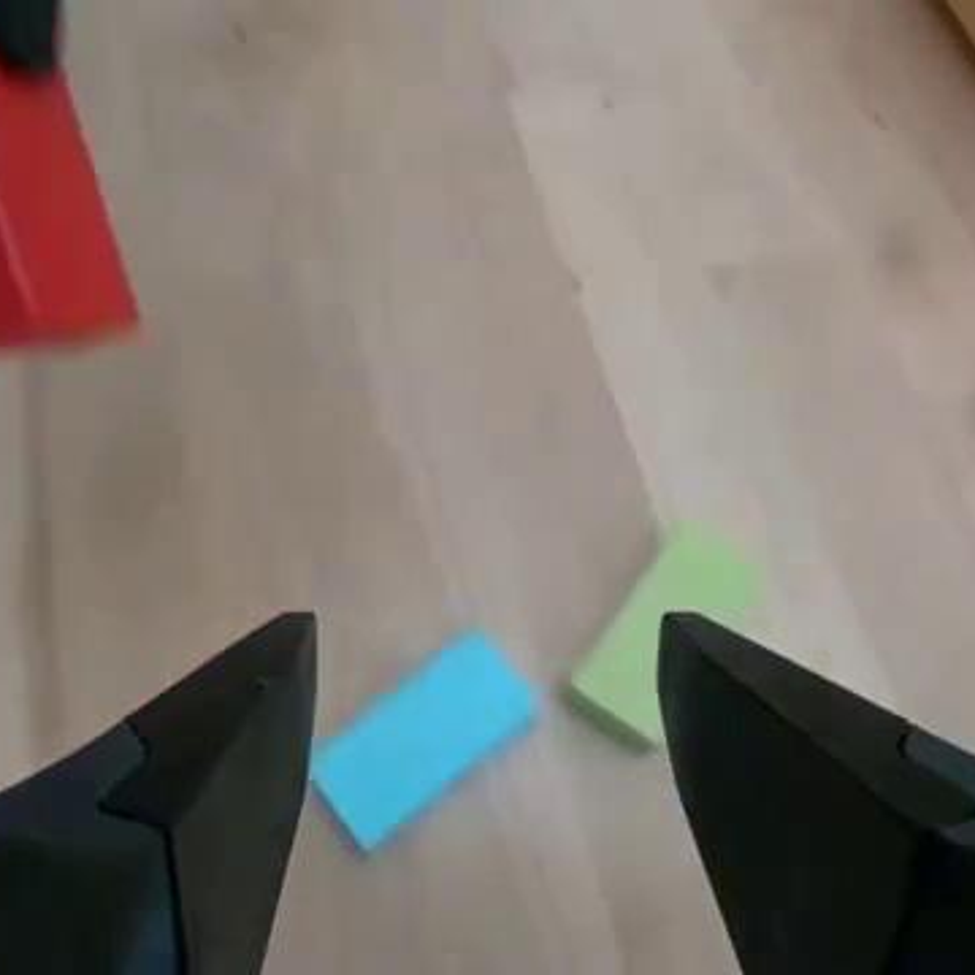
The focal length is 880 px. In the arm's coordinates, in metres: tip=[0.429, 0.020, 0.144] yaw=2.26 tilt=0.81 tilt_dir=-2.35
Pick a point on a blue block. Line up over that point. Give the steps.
Blue block: at (456, 713)
Going straight down, the gripper lands at: (499, 785)
Gap right in the picture ~ -0.011 m
Gap up in the picture ~ 0.017 m
Picture right, in the arm's axes = (cos(yaw), sin(yaw)) = (cos(2.26), sin(2.26)) = (-0.636, 0.772)
Picture up, in the arm's axes = (-sin(yaw), cos(yaw)) = (-0.772, -0.636)
Move = gap right * picture right + gap up * picture up = -0.011 * (-0.636, 0.772) + 0.017 * (-0.772, -0.636) = (-0.006, -0.019) m
Goal = tip + move = (0.429, 0.020) + (-0.006, -0.019) = (0.423, 0.001) m
Distance to move = sqrt((-0.006)**2 + (-0.019)**2) = 0.01992 m
Lined up before the move (within 0.02 m)? 0.01992 < 0.02, so yes
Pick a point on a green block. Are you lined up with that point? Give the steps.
Green block: at (702, 580)
Going straight down, the gripper lands at: (499, 785)
Gap right in the picture ~ 0.060 m
Gap up in the picture ~ 0.054 m
Picture right, in the arm's axes = (cos(yaw), sin(yaw)) = (cos(2.26), sin(2.26)) = (-0.636, 0.772)
Picture up, in the arm's axes = (-sin(yaw), cos(yaw)) = (-0.772, -0.636)
Move = gap right * picture right + gap up * picture up = 0.060 * (-0.636, 0.772) + 0.054 * (-0.772, -0.636) = (-0.080, 0.012) m
Goal = tip + move = (0.429, 0.020) + (-0.080, 0.012) = (0.349, 0.032) m
Distance to move = sqrt((-0.080)**2 + 0.012**2) = 0.081 m
Lined up (within 0.02 m)? 0.081 >= 0.02, so no
